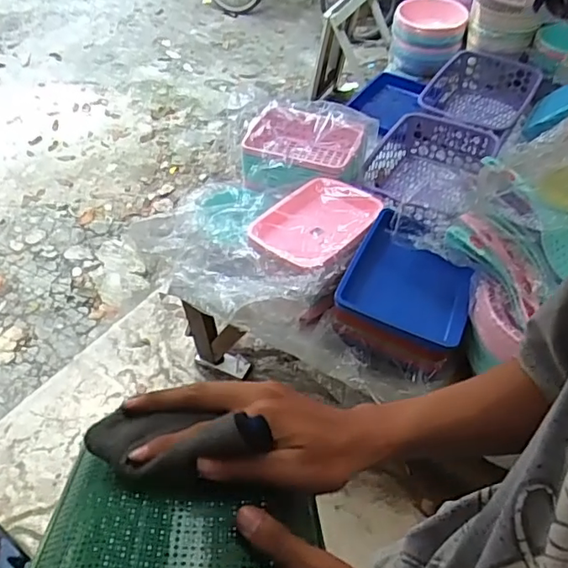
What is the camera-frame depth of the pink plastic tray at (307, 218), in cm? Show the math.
Edges: (247, 233), (383, 205)
Actual span across the view ≈ 33.7 cm
Apparent span = √((383 − 247)² + (233 − 205)²) = 139 px
Focal length ≈ 560 px
Depth = focal length × actual span / apparent span = 560 × 33.7 / 139 = 135.8 cm
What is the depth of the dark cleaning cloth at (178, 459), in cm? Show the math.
Edges: (83, 443), (272, 449)
Actual span across the view ≈ 13.1 cm
Apparent span = √((272 − 83)² + (449 − 443)²) = 189 px
Depth = focal length × actual span / apparent span = 560 × 13.1 / 189 = 38.8 cm
